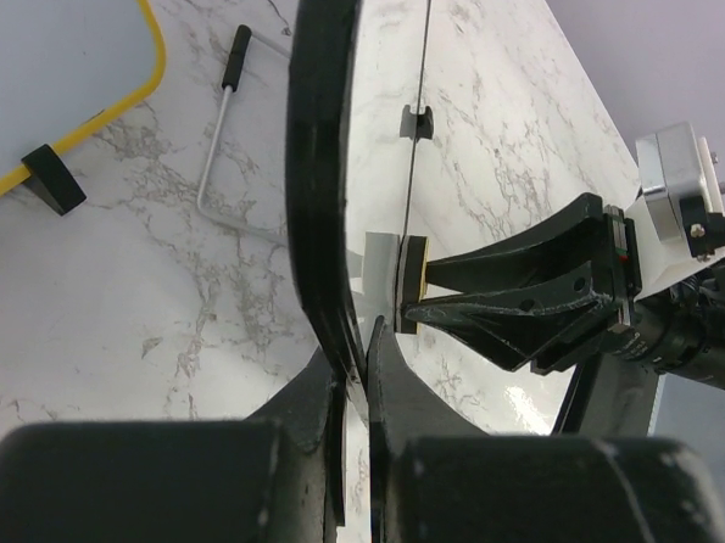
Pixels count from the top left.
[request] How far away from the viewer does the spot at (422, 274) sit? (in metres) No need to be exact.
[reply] That's 0.31 metres.
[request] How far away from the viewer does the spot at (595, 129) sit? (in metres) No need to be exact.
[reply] That's 0.71 metres.
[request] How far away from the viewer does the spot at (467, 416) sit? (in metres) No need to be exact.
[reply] That's 0.39 metres.
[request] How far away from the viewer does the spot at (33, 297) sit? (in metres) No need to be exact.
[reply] That's 0.23 metres.
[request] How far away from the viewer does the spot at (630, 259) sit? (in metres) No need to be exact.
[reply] That's 0.25 metres.
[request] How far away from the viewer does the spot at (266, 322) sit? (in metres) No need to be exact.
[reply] That's 0.30 metres.
